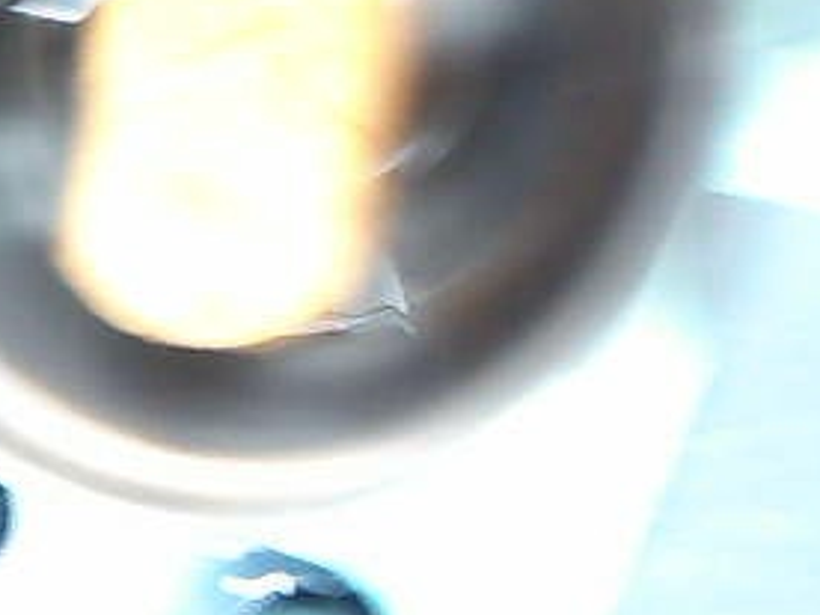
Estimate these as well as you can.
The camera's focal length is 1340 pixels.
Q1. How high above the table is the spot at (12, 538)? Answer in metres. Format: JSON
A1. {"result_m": 0.054}

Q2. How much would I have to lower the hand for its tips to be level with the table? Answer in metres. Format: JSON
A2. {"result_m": 0.211}

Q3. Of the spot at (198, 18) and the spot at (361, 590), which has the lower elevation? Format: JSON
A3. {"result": "spot at (361, 590)"}

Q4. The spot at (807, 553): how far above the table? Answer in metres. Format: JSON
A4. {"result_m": 0.000}

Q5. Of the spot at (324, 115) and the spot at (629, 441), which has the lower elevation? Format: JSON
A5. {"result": "spot at (629, 441)"}

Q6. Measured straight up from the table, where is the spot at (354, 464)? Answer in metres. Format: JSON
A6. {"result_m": 0.121}

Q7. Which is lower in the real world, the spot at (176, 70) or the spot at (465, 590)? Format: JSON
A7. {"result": "spot at (465, 590)"}

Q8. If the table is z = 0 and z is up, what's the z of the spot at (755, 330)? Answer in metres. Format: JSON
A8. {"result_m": 0.000}

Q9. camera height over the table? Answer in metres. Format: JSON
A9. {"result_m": 0.332}

